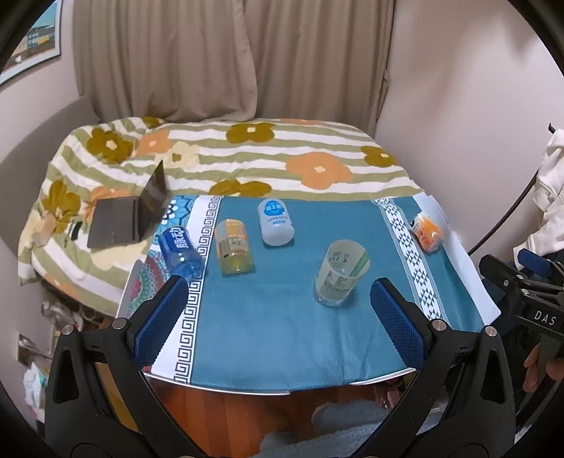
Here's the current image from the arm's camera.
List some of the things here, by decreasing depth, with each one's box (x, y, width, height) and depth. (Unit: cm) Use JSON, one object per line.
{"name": "beige curtain", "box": [245, 0, 149, 136], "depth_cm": 114.5}
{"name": "striped floral blanket", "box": [18, 117, 403, 198], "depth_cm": 97.1}
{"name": "black laptop", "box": [87, 161, 80, 87], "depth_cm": 64.2}
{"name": "orange snack package", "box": [411, 212, 32, 41], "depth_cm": 39.5}
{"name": "white plastic bottle", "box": [258, 198, 37, 48], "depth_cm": 38.0}
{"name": "yellow drink bottle", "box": [214, 219, 41, 57], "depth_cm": 33.4}
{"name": "clear plastic cup", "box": [314, 240, 56, 67], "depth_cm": 31.6}
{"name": "blue plastic bottle", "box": [158, 226, 47, 55], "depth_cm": 31.4}

